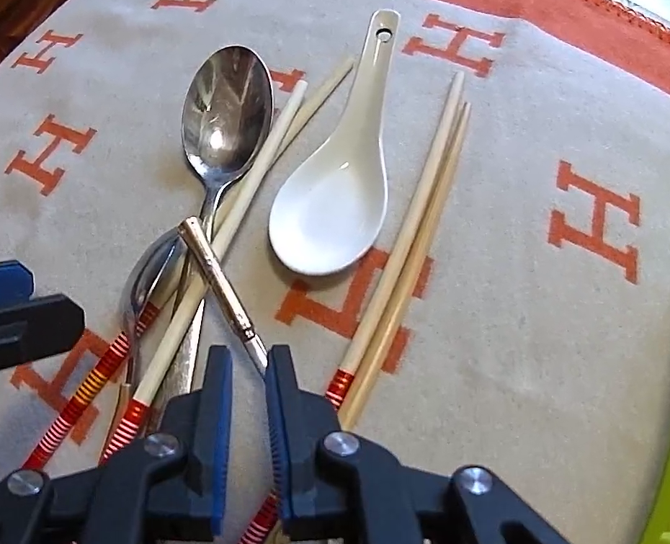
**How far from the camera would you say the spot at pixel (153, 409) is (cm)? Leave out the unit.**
13.5

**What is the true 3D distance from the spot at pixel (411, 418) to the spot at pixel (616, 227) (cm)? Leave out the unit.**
11.9

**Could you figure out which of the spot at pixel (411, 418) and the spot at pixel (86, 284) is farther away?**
spot at pixel (86, 284)

